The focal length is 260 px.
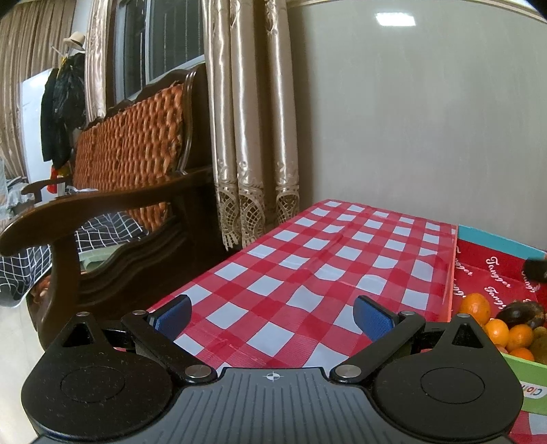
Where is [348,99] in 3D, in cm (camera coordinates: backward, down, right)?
(-51.8, -32.0, 17.4)

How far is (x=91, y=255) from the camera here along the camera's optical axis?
549mm

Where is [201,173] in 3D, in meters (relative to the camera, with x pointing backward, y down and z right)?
(-0.652, -0.168, -0.194)

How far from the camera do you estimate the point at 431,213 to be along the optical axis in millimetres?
500

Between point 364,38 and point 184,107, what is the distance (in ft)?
1.67

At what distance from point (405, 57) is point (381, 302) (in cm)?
51.1

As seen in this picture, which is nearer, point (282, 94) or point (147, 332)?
point (147, 332)

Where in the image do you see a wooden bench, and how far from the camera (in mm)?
(136,153), 793 mm

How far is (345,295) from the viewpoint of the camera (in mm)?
269

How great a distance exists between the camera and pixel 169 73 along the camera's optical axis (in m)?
0.71

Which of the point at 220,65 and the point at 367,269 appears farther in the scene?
the point at 220,65

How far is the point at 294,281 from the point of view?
29.9cm

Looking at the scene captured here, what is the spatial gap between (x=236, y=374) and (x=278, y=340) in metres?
0.17

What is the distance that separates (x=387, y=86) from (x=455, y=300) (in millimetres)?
461

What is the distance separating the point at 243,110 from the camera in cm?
51.2

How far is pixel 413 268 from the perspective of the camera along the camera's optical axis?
302 mm

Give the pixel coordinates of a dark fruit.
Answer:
(522, 312)

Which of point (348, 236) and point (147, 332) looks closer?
point (147, 332)

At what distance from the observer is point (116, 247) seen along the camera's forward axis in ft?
2.03
